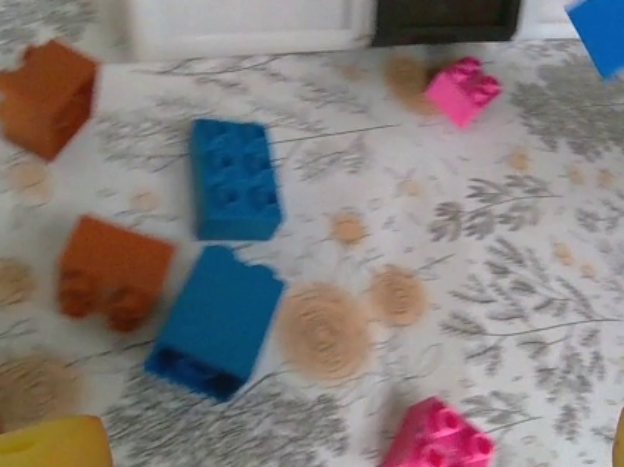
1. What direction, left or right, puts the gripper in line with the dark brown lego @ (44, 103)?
left
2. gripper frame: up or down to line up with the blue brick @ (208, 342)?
down
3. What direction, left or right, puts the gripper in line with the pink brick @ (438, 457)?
right
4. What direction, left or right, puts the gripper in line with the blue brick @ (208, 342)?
left
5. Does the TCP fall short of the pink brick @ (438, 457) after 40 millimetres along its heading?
yes
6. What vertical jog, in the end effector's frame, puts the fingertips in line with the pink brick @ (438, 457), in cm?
down by 9 centimetres
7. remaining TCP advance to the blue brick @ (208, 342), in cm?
8 centimetres
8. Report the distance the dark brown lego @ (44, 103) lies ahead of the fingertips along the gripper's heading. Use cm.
12 centimetres
